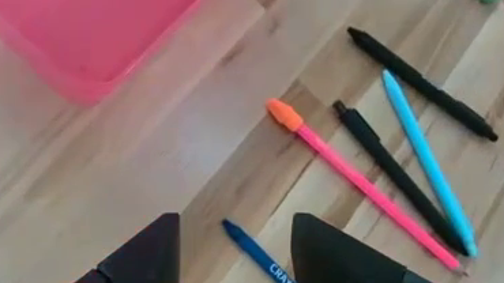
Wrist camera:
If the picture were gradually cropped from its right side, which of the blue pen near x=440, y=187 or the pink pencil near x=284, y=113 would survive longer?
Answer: The pink pencil.
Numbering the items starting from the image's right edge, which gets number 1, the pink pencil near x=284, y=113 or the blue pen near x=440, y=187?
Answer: The blue pen.
